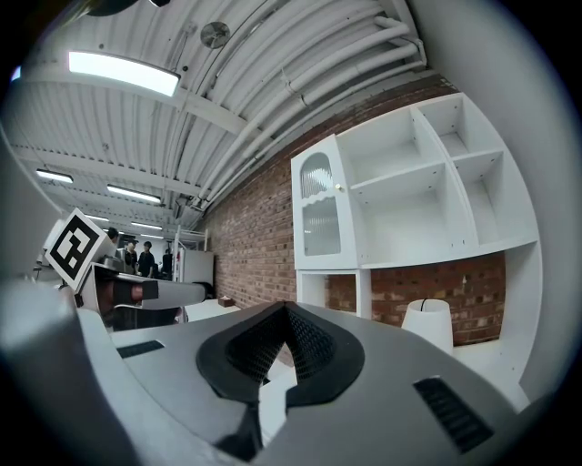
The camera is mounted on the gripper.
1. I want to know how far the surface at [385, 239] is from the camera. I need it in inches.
about 23.6 in
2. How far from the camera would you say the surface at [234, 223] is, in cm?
about 191.8 cm
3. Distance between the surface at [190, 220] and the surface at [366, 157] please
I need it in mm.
about 4564 mm
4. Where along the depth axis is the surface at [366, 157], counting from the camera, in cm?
about 69.3 cm
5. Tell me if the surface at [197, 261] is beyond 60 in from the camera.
yes
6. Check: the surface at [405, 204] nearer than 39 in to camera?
yes
